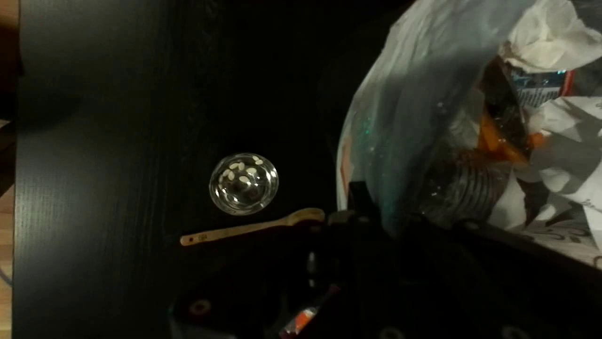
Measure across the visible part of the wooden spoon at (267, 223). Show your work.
True span ~ 31.2 cm
Endpoints: (180, 239), (324, 213)
Span in pixels = sqrt((324 - 180)**2 + (239 - 213)**2) = 146 px
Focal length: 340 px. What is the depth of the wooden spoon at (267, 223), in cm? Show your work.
Distance = focal length * true span / span in pixels = 340 * 31.2 / 146 = 72.7 cm
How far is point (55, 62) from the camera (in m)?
0.521
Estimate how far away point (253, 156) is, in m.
0.662
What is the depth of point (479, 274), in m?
0.091
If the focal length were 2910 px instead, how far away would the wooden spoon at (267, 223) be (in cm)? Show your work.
Distance = focal length * true span / span in pixels = 2910 * 31.2 / 146 = 621.9 cm
